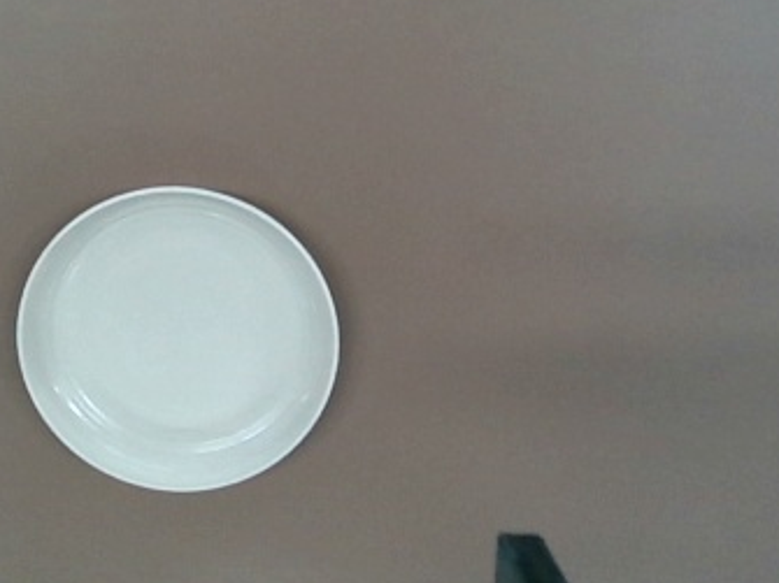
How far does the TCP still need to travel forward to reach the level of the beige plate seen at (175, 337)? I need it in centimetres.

That'd be 40.8 centimetres.

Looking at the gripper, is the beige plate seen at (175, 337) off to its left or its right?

Left, I think.

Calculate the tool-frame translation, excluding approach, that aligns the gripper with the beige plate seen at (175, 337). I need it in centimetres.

Move the gripper 6.4 centimetres left and 5.9 centimetres down.

